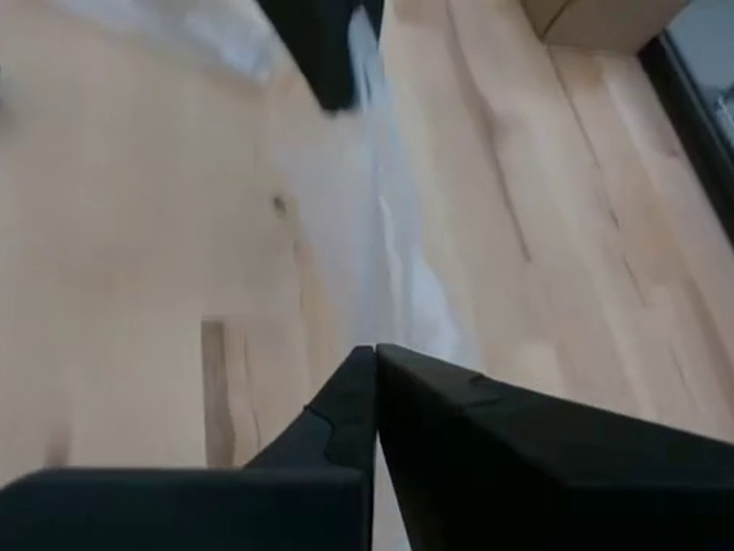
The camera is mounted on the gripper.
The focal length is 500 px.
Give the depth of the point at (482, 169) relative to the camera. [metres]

The photo places the point at (482, 169) at a depth of 0.300m.

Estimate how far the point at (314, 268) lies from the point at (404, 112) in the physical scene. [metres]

A straight line from the point at (404, 112) to the point at (314, 268) would be 0.124m long.

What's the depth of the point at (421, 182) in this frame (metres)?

The distance from the camera to the point at (421, 182) comes out to 0.277m.

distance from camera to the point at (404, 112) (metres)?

The point at (404, 112) appears at a camera distance of 0.296m.

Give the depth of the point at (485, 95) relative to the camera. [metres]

The camera is separated from the point at (485, 95) by 0.331m.

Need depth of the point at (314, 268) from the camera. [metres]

The photo places the point at (314, 268) at a depth of 0.229m.

